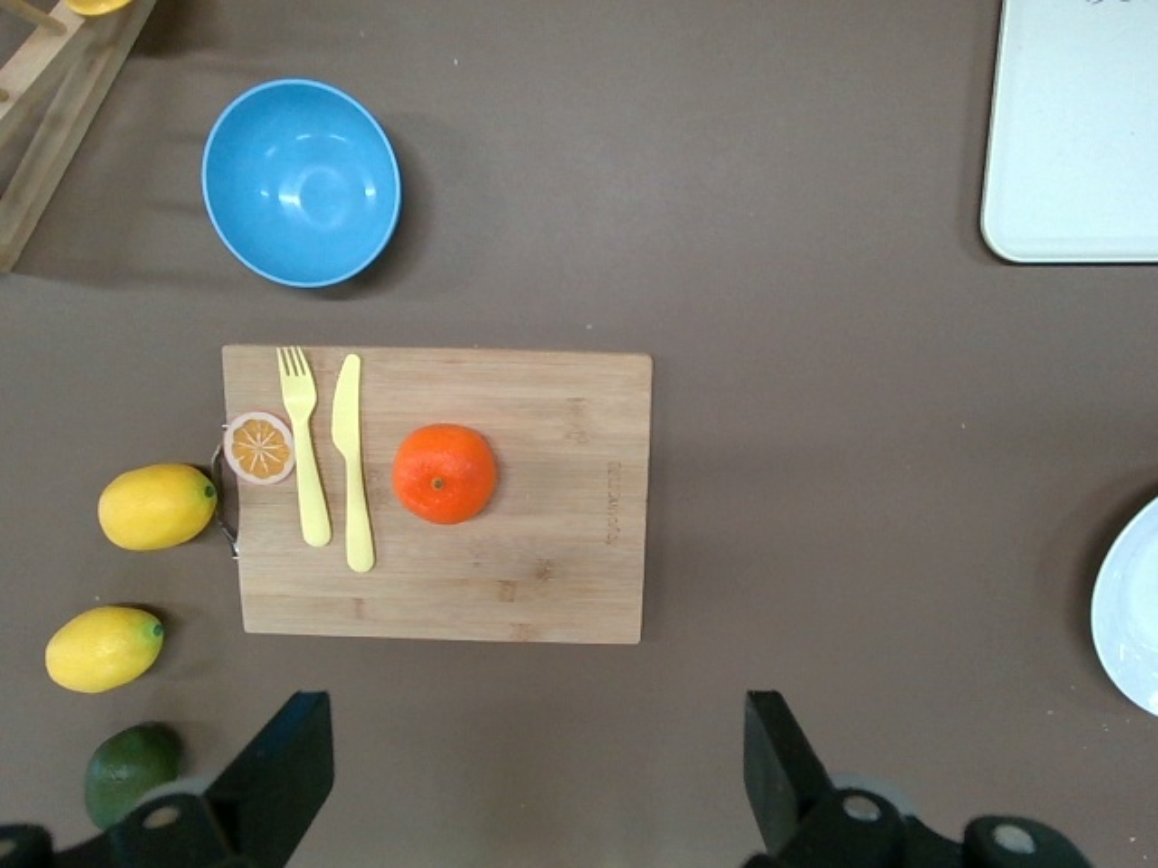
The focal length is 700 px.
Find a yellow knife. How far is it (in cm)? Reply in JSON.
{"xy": [348, 405], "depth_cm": 54.3}
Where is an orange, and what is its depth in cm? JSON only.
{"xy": [444, 462], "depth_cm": 49.8}
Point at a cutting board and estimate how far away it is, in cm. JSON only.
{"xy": [545, 568], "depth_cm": 57.0}
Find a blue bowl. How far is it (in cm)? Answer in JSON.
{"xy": [299, 167], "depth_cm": 51.0}
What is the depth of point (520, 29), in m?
0.505
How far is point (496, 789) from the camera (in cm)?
62.0
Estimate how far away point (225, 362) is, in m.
0.539
